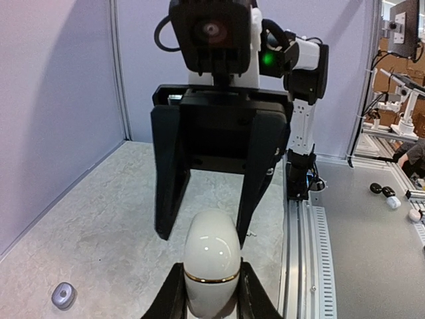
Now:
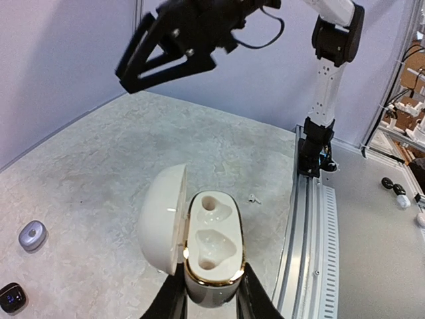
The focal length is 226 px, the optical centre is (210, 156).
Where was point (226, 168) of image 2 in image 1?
[221, 208]
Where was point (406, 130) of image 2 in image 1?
[391, 126]
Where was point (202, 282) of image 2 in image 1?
moved
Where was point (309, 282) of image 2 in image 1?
[307, 298]
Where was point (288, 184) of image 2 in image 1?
[280, 212]
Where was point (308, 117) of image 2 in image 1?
[290, 149]
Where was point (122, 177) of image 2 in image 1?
[131, 232]
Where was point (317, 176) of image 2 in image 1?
[306, 198]
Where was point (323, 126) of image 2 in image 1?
[306, 154]
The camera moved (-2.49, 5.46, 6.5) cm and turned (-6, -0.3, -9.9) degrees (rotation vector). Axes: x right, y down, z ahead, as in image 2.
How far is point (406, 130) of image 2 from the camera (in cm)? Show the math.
Match in image 1: (391, 126)
Lens distortion: too large to triangulate
Depth by eye ≈ 100.9 cm
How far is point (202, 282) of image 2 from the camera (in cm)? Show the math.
Match in image 1: it moved, so can't triangulate
Depth by eye ≈ 6.7 cm
